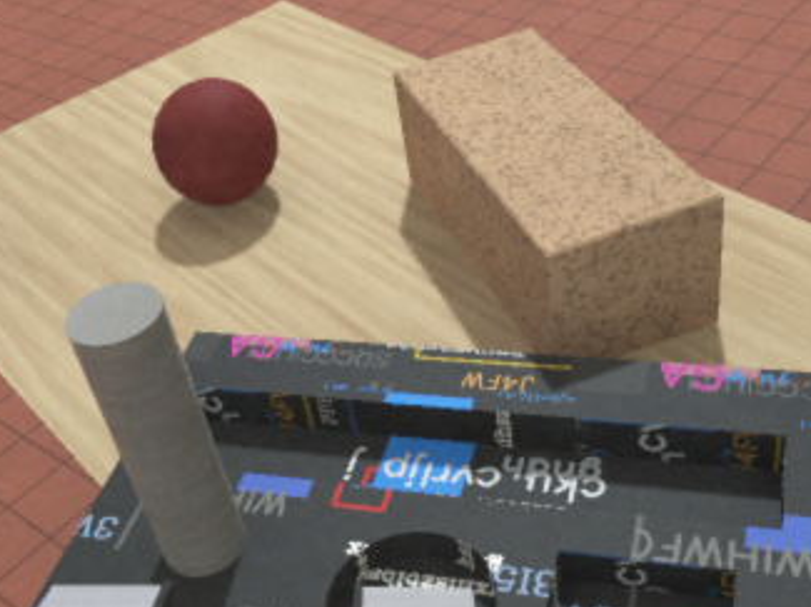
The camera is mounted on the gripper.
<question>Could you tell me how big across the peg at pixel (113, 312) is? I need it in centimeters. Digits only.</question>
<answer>1.9</answer>
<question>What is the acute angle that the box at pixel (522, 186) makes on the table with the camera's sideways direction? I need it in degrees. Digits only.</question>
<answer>70</answer>
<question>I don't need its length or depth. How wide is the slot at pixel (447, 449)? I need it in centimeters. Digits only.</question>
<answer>2.8</answer>
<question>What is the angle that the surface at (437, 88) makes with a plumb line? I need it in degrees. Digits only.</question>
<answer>90</answer>
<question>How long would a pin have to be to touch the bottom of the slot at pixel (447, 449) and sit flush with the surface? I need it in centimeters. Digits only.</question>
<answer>1.2</answer>
